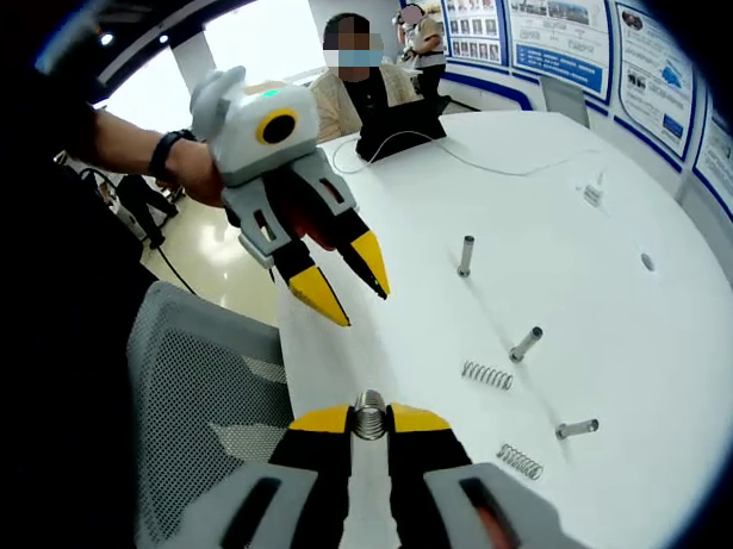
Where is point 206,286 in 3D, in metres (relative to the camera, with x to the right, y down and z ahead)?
(-1.195, 0.075, 1.609)

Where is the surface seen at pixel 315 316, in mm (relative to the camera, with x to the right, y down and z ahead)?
(-62, 50, 298)

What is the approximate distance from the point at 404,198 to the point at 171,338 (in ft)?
1.270

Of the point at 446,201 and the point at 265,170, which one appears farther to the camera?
the point at 446,201

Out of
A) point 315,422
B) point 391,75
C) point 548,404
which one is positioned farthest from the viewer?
point 391,75

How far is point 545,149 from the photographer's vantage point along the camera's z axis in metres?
0.465

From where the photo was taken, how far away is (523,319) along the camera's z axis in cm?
24.0

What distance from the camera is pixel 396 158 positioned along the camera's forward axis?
1.650 ft

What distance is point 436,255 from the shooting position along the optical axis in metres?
0.319

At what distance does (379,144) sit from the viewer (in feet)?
1.636

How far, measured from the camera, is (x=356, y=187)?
45.5cm

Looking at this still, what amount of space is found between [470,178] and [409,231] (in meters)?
0.187

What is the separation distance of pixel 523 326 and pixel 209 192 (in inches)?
13.35

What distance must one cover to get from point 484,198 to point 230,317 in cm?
40.9

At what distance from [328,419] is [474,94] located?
3615 mm

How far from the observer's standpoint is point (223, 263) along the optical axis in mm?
1715

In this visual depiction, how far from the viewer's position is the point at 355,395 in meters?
0.230

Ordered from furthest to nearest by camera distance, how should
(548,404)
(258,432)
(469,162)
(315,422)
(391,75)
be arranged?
(391,75)
(469,162)
(258,432)
(548,404)
(315,422)

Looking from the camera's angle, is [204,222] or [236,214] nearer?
[236,214]

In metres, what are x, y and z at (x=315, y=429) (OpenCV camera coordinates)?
(-0.019, 0.055, 0.076)

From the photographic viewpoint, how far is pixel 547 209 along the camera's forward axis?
33.6 cm

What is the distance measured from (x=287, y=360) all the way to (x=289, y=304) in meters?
0.078

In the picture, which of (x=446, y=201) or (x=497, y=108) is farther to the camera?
(x=497, y=108)
